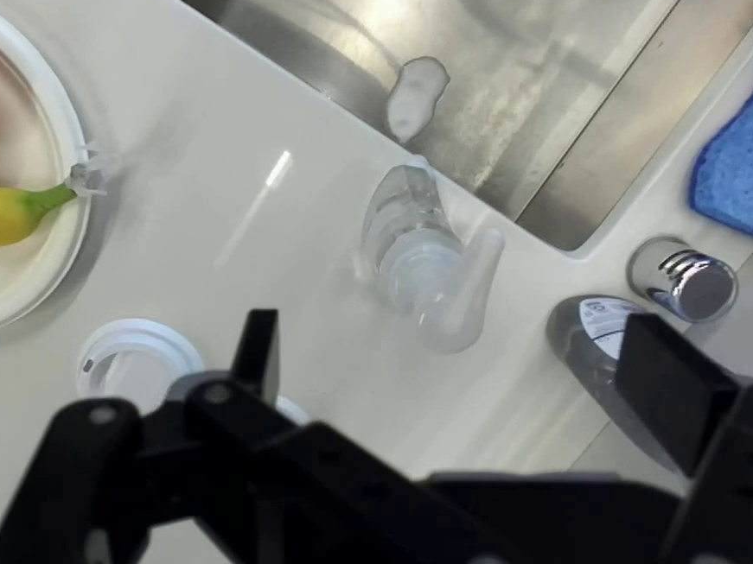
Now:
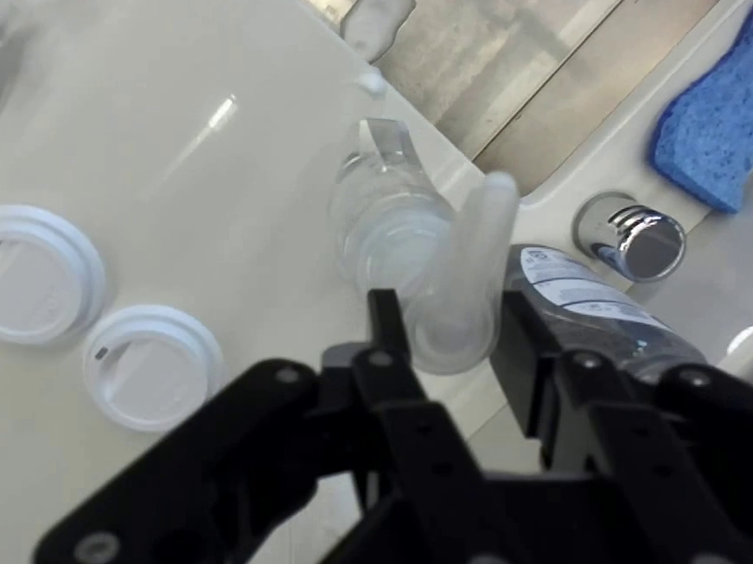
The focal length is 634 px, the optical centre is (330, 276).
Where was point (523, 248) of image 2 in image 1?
[581, 300]
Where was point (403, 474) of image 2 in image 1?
on the gripper
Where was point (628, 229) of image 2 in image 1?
[680, 274]
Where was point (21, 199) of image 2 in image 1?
[129, 312]
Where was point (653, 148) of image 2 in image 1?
[692, 194]
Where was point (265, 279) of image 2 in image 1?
[346, 355]
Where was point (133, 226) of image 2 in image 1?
[225, 323]
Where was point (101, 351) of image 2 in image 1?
hidden
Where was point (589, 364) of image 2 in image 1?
on the gripper
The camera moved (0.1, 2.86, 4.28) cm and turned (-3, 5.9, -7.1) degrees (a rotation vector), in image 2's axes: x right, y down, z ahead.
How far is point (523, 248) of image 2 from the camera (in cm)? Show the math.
Match in image 1: (581, 300)
Lens distortion: small
Corrected for the turn = (581, 300) rotated by (3, -5.9, 7.1) degrees = (505, 292)
Parallax in y = 292 - 248 = 44 px
Pixels from centre = 292 - 276 = 16 px
Depth = (focal length × move down - pixels from centre × move ahead) / parallax = (634 × 2.86 - 16 × 4.28) / 44 = (1813.24 - 68.48) / 44 = 1744.76 / 44 = 39.7 cm
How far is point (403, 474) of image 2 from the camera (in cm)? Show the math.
Match in image 1: it moves with the camera, so can't triangulate
Depth by eye ≈ 8.9 cm
